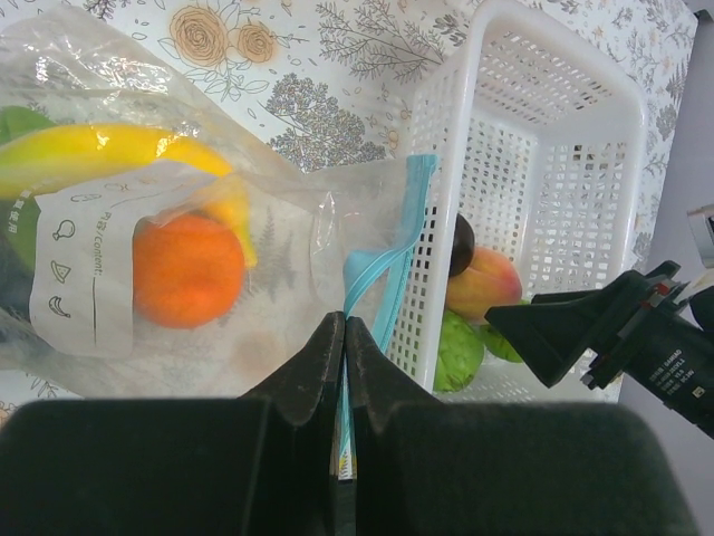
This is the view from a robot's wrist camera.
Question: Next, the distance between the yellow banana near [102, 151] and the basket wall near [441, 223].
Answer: Roughly 216 mm.

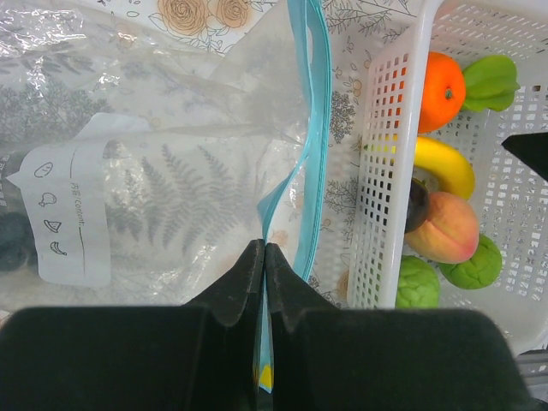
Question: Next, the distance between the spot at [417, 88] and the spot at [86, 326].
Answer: Roughly 265 mm.

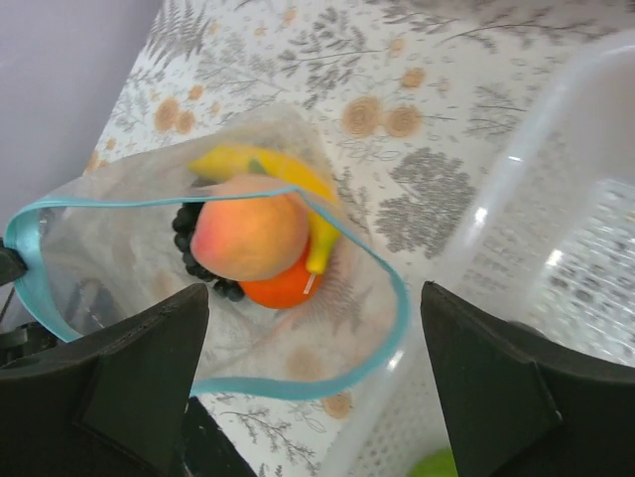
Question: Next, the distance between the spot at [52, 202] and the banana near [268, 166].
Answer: Roughly 179 mm.

